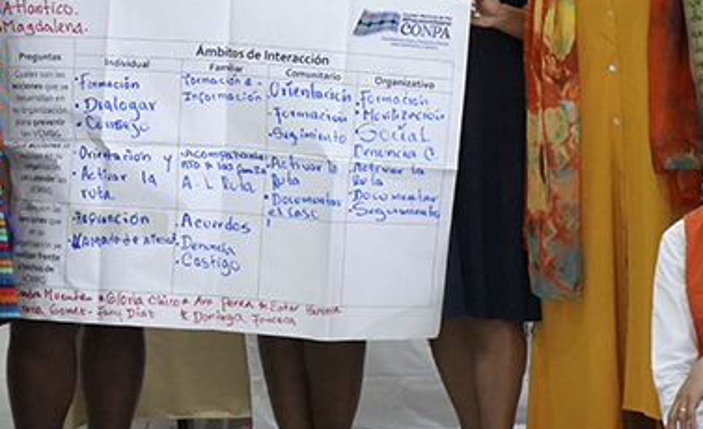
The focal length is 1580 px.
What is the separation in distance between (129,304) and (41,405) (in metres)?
0.30

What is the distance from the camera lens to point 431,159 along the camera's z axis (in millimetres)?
3371

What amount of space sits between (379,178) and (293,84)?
0.27m

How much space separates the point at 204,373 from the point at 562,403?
4.22 ft

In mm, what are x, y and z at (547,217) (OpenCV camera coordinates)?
(408, 6, 3289)

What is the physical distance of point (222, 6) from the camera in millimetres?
3379

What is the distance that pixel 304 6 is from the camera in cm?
336

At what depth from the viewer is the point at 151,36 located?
3.40m

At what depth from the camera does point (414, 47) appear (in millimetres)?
3339

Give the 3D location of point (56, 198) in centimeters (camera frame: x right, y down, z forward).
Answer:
(-64, -4, 344)

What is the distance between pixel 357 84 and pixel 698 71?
72cm

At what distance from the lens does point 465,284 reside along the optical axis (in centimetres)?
344

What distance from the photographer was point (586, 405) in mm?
3353

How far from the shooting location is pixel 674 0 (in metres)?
3.21

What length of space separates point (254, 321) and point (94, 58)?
0.66 m

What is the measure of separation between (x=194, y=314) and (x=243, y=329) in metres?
0.11

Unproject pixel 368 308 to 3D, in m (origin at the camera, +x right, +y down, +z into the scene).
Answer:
(0.04, 0.20, 3.40)

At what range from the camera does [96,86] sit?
3403mm
